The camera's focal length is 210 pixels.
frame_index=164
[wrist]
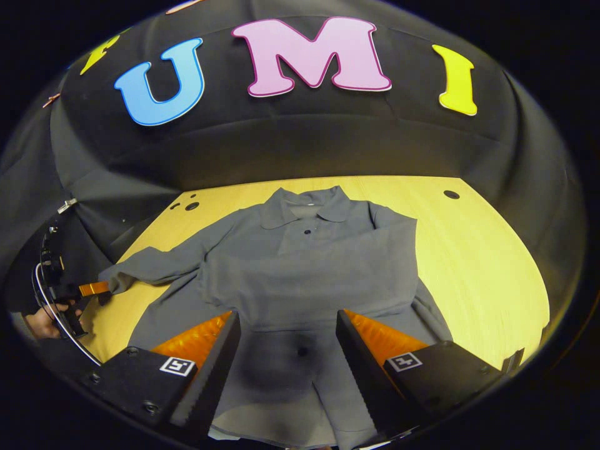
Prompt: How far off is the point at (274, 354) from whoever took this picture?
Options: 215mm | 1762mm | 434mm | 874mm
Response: 215mm

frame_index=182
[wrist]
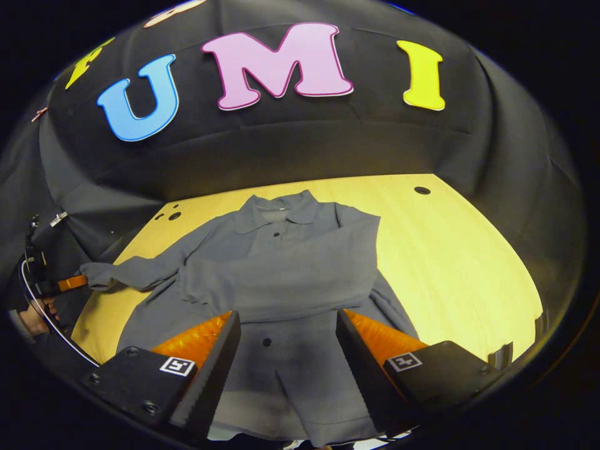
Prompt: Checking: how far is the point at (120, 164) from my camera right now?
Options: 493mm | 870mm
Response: 493mm

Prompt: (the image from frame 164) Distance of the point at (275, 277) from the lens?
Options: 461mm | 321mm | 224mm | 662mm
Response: 321mm

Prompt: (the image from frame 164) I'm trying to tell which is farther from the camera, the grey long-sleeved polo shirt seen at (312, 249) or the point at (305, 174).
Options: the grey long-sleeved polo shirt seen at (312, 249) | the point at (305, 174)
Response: the point at (305, 174)

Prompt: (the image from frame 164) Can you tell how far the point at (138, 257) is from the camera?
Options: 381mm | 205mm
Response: 381mm

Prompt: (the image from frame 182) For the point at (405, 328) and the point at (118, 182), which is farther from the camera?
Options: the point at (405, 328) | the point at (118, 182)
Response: the point at (118, 182)

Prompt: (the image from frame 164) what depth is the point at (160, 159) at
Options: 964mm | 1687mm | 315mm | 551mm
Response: 551mm

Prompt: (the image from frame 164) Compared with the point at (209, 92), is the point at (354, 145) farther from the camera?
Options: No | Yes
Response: Yes

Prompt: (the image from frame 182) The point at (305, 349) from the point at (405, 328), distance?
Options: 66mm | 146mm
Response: 146mm

